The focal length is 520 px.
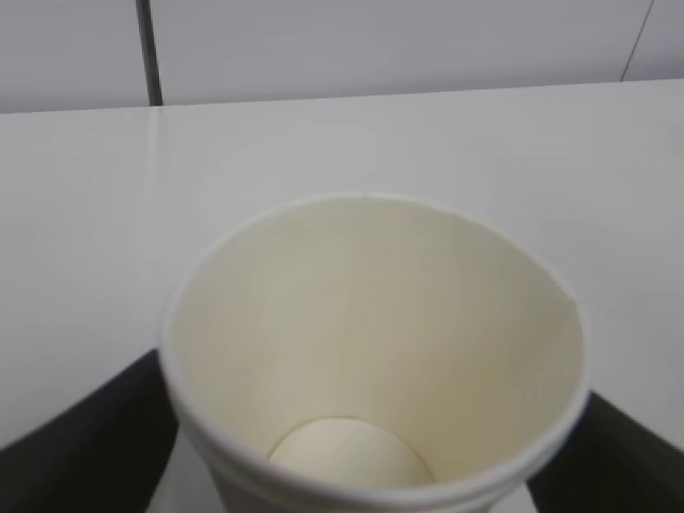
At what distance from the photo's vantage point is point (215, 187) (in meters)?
0.27

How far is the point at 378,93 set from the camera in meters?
0.40

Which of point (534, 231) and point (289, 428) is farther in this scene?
point (534, 231)

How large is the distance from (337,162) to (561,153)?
0.14 meters

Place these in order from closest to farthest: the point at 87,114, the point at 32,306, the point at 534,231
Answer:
the point at 32,306 → the point at 534,231 → the point at 87,114

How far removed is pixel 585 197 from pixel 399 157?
104 mm

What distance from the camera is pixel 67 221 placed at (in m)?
0.23

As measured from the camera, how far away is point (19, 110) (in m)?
0.33

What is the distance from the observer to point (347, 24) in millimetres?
356

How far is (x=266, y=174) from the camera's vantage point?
11.09 inches

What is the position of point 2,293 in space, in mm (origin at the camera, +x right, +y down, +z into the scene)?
(-125, 20, 195)

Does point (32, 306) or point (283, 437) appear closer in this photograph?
point (283, 437)

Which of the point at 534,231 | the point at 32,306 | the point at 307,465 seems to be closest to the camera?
the point at 307,465

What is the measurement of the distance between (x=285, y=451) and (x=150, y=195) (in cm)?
15.4

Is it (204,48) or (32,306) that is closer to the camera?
(32,306)

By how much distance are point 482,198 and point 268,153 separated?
0.12m

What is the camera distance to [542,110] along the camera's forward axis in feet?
1.27

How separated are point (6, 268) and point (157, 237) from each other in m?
0.06

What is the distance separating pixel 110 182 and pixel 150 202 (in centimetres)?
2.8

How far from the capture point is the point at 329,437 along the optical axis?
0.15 m

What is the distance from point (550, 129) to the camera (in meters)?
0.36

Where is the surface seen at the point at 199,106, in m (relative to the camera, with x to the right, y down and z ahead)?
(-0.093, -0.087, 0.344)

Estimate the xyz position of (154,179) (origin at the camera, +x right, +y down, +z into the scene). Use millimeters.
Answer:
(-95, -31, 269)
